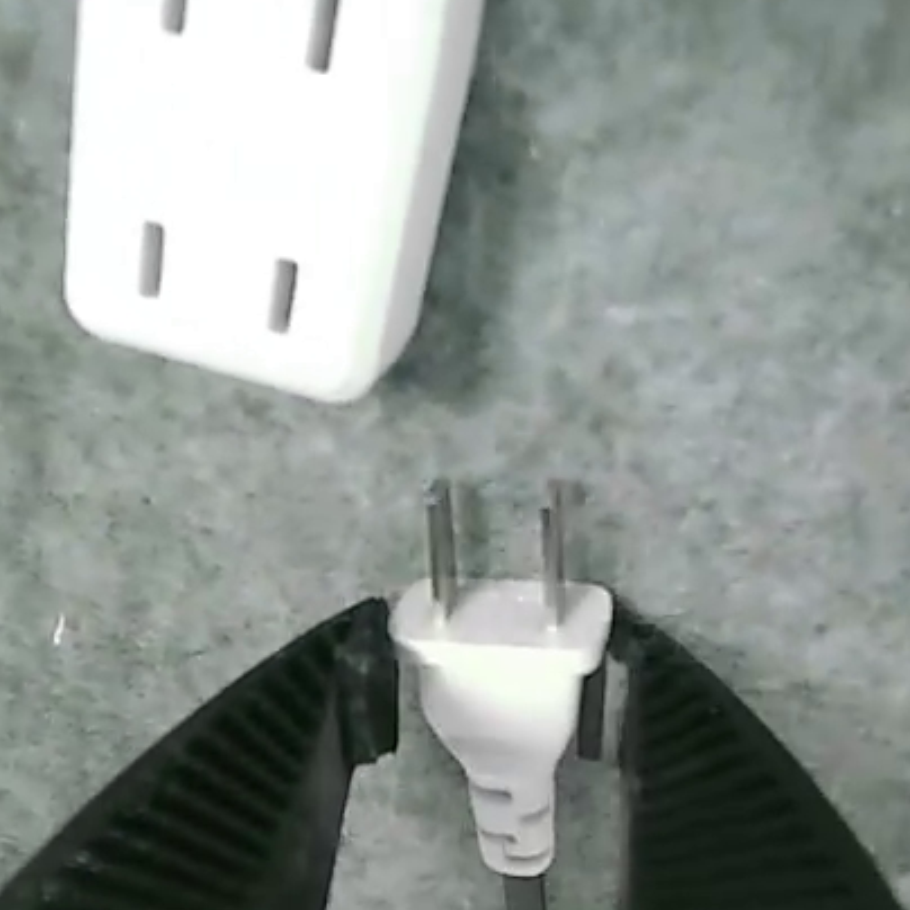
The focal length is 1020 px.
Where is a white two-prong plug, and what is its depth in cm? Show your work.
Position in the image: (501, 649)
Endpoints: (402, 648), (579, 692)
Size in the image = √((579 − 402)² + (692 − 648)²) = 182 px
Physical size ≈ 2.1 cm
Depth = focal length × physical size ÷ size in the image = 1020 × 2.1 ÷ 182 = 11.8 cm
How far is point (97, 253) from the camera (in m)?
0.10
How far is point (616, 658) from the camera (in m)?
0.12
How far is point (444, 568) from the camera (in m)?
0.12
